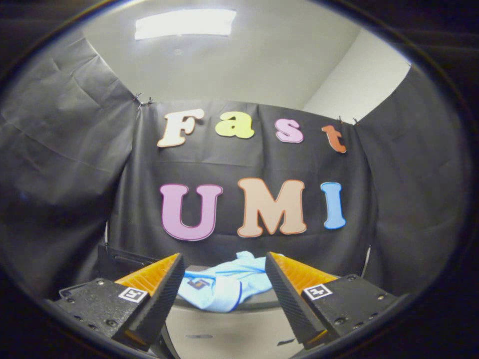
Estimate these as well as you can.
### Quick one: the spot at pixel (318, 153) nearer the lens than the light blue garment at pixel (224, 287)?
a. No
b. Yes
a

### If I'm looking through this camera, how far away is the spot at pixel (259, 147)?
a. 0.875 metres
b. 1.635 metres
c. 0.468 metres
a

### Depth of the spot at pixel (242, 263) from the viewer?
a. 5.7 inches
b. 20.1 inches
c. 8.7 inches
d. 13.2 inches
d

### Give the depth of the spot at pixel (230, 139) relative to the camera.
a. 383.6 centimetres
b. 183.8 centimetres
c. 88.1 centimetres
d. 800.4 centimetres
c

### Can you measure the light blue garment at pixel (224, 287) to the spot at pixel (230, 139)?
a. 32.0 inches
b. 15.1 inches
a

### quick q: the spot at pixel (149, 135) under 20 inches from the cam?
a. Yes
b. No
b

